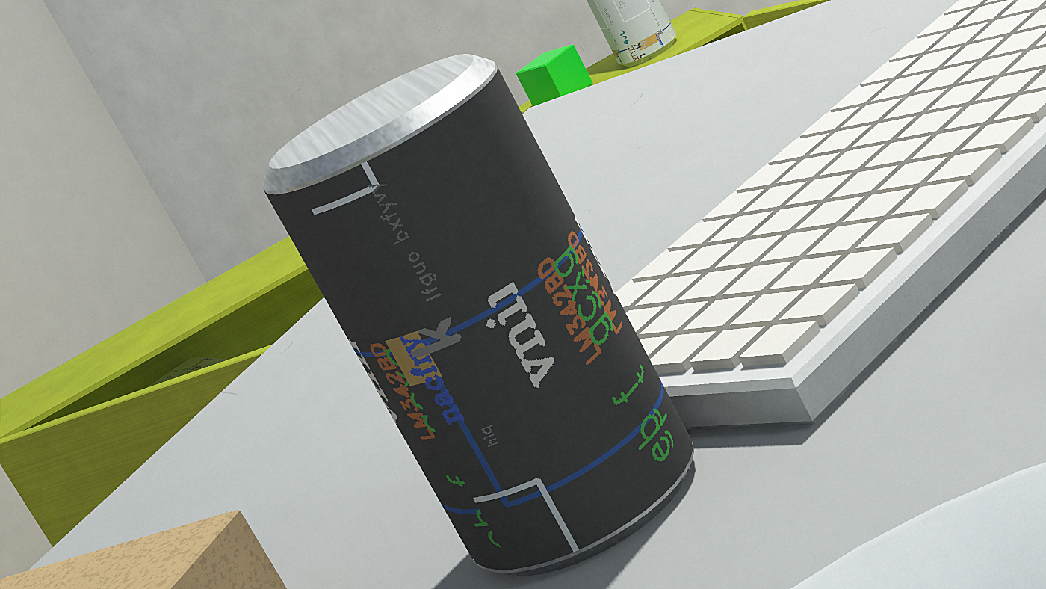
**Question:** Of pixel x=949, y=141 and the can at x=483, y=316, which one is farther from the camera?
**Answer:** Pixel x=949, y=141.

**Question:** please estimate depth for pixel x=420, y=96
[cm] No need to be exact.
**Answer:** 49 centimetres.

**Question:** Who's farther from the camera here, pixel x=713, y=330 or pixel x=410, y=10?
**Answer:** Pixel x=410, y=10.

**Question:** is pixel x=615, y=170 behind pixel x=258, y=188 depth-wise
Write 1 for yes and 0 for no.
**Answer:** 0

**Question:** Camera distance of pixel x=500, y=155? [cm] No need to be exact.
**Answer:** 49 centimetres.

**Question:** Pixel x=713, y=330 from the can at x=483, y=316, distance? [cm] No need to be exact.
**Answer:** 10 centimetres.

